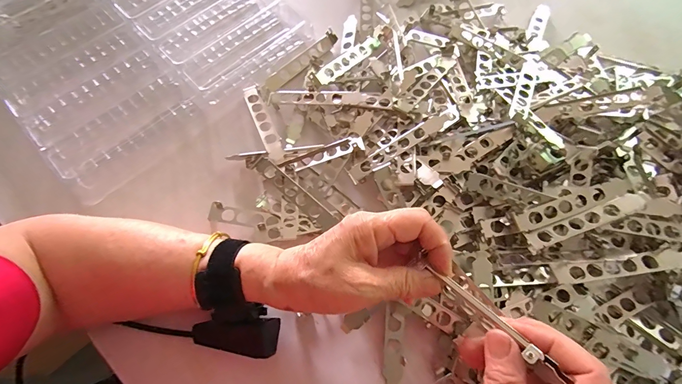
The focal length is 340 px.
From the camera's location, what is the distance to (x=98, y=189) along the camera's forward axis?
37.6cm

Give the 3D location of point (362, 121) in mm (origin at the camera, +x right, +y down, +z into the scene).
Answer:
(24, -79, 387)

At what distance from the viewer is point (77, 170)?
1.268 feet

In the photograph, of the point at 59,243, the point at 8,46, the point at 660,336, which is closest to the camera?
the point at 59,243

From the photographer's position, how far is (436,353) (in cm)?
32.0

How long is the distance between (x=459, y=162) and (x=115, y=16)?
0.487m

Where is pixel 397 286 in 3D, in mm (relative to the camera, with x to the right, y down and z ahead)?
(40, 68, 246)

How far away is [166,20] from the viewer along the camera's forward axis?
47.3 centimetres

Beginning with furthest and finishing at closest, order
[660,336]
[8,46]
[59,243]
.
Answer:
[8,46], [660,336], [59,243]

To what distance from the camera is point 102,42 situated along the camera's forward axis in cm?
44.3

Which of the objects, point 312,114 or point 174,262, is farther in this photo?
point 312,114

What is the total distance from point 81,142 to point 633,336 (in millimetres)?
596

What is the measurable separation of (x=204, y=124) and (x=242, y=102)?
5.3 cm

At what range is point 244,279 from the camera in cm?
26.3

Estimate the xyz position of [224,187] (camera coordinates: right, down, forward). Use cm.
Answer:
(-12.8, -0.5, 37.6)

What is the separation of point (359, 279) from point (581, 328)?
210 millimetres

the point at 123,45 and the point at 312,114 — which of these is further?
the point at 123,45

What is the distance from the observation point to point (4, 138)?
40.8cm

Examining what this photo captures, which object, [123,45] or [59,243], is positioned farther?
[123,45]

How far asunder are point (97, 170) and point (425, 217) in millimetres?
366

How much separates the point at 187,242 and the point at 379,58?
31.4cm

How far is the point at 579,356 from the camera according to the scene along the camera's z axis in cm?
19.9

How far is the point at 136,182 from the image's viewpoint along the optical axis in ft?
1.243
